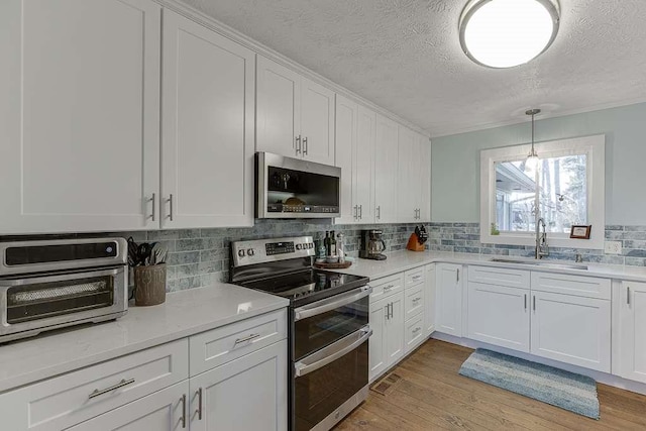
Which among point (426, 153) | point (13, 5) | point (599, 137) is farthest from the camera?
point (426, 153)

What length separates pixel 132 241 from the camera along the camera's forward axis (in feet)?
5.33

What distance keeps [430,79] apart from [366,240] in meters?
1.56

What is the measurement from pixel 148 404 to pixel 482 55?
7.30 feet

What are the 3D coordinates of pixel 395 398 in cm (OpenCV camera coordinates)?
(54, 137, 234)

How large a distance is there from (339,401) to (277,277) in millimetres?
893

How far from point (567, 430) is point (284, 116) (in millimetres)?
2726

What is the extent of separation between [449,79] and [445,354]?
8.21 feet

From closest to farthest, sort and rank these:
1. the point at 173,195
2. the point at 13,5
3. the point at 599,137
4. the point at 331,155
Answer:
the point at 13,5 < the point at 173,195 < the point at 331,155 < the point at 599,137

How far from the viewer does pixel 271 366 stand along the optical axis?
158 centimetres

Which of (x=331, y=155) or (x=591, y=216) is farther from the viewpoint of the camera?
(x=591, y=216)

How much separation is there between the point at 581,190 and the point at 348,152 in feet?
7.73

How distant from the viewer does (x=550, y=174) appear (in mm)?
3215

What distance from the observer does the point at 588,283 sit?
253cm

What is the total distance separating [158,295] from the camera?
1568 mm

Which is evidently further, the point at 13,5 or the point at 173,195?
the point at 173,195

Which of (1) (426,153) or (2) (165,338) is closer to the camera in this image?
(2) (165,338)

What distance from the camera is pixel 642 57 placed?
1.99 meters

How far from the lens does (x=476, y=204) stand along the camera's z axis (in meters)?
3.63

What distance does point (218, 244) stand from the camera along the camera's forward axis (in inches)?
79.0

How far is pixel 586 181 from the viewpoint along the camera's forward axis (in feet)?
9.82

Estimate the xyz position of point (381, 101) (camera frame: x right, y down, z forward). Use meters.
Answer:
(0.52, -1.03, 2.82)

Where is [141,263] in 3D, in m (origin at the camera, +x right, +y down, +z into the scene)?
(-0.90, 0.24, 1.56)
